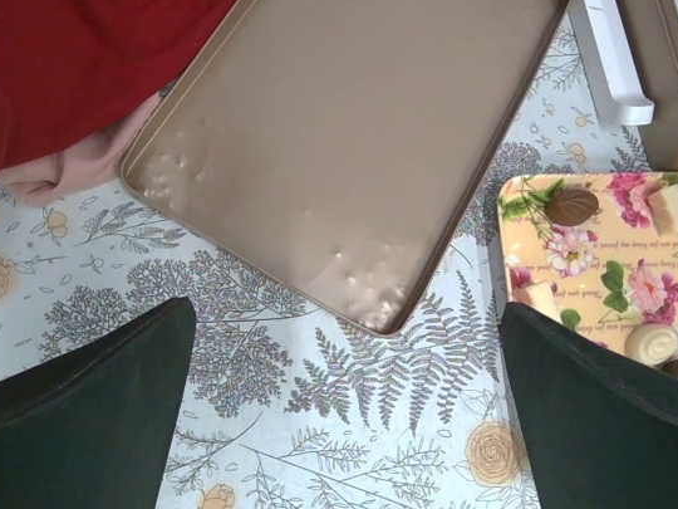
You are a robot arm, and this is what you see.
The flat brown lid located at [350, 125] sits 0.37 m from the camera.
The depth gap between point [602, 443] and the farther point [201, 444] is 0.23 m.
The range from the camera to point [374, 164] is 0.37 m.
In the real scene, point [146, 334] and the flat brown lid located at [350, 125] are separated by 0.28 m, point to point.
The camera sees point [455, 265] at a depth of 0.36 m.
Measured point to point, point [602, 443] and point [374, 164] are 0.30 m apart.
distance from point [201, 444] to point [118, 207] is roughly 0.15 m
Between point [118, 207] and point [146, 334], the one lying at greater depth is point [118, 207].
